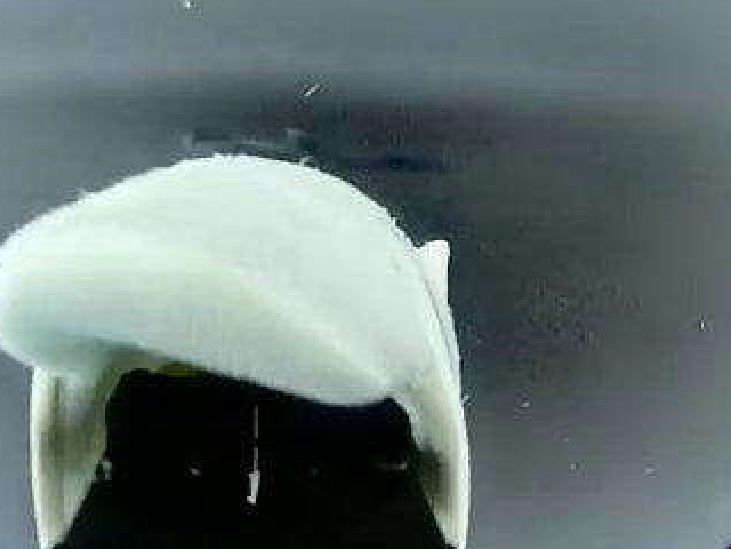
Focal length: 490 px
The distance between the lens and pixel (471, 232) is 15.0 cm.
Seen from the camera, pixel (553, 211) lies at a depth of 15.1 cm.
From the viewpoint of this photo, pixel (489, 346) is 15.3 cm away.
Pixel (553, 211) and pixel (489, 346) sit about 4.7 cm from each other.
